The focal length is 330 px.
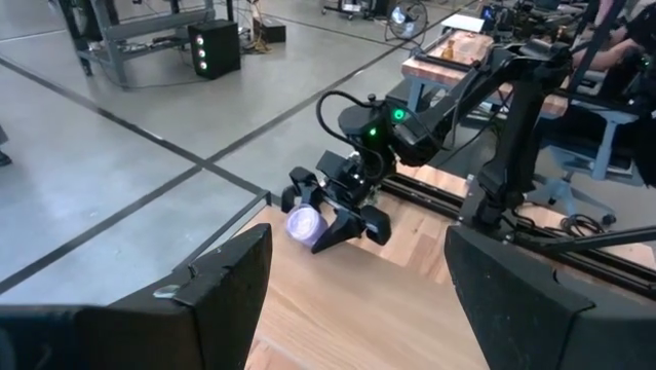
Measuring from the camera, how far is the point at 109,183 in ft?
6.953

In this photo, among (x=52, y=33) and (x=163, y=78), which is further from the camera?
(x=52, y=33)

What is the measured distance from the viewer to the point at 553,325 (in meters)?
0.061

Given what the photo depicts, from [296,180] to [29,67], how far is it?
4.289m

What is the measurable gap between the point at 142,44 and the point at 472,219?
142.72 inches

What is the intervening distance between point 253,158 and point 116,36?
5.906 feet

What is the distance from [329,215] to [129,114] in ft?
9.424

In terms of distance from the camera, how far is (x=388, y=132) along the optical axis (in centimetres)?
50.9

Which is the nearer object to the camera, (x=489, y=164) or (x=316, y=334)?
(x=316, y=334)

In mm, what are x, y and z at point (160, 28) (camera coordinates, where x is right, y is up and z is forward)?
(-1622, 1518, 3214)

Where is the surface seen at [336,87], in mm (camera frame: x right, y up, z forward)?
(88, 1037, 3567)

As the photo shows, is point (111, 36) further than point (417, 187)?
Yes

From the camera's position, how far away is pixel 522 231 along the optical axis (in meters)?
0.770

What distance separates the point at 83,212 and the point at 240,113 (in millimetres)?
1473

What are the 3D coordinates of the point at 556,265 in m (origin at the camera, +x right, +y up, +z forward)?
(0.505, -0.178, 0.722)

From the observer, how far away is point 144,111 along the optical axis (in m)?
2.873

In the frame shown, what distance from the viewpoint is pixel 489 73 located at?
51.9cm

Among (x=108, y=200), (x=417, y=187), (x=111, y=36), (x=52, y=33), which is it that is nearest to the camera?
(x=417, y=187)

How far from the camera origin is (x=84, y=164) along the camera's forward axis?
2.249 meters

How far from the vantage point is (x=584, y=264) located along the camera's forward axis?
710 mm

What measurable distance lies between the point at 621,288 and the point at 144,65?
4.228 meters

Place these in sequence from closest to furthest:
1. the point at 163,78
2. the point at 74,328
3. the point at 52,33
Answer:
1. the point at 74,328
2. the point at 163,78
3. the point at 52,33

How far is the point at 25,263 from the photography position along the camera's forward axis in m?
1.615
